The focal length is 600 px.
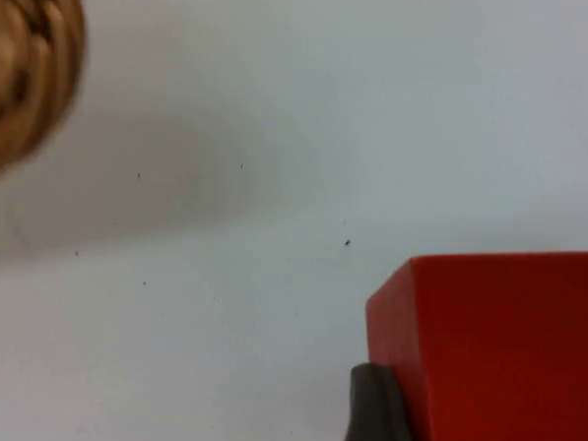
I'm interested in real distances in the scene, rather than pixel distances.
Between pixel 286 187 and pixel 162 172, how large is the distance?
0.220 feet

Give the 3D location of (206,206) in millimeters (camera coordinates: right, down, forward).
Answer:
(-46, -8, 318)

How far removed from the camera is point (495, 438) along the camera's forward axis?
92mm

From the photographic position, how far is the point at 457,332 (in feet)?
0.316

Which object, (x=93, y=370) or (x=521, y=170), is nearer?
(x=93, y=370)

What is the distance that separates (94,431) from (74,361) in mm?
34

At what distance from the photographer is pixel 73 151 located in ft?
1.024

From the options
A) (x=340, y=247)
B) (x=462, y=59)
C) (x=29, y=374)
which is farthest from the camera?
(x=462, y=59)

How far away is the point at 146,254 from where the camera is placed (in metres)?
0.304

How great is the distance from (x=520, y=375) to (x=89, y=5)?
32.1cm

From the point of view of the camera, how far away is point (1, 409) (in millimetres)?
269

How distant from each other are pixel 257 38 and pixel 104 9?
8.6cm

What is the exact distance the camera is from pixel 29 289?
0.287m

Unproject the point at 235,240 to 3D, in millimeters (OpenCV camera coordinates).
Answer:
(-31, 11, 316)

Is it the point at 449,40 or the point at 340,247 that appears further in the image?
the point at 449,40

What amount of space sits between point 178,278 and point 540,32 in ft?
0.930

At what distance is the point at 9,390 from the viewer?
27.2 cm

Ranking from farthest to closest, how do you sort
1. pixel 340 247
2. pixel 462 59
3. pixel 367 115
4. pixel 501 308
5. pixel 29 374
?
pixel 462 59
pixel 367 115
pixel 340 247
pixel 29 374
pixel 501 308

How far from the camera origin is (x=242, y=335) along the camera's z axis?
302 mm

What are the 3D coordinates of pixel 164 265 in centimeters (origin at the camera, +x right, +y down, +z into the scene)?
(-6.6, 2.3, 30.4)

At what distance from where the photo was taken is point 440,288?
0.323ft

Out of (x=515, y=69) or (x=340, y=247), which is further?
(x=515, y=69)

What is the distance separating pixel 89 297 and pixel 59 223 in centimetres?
4.0
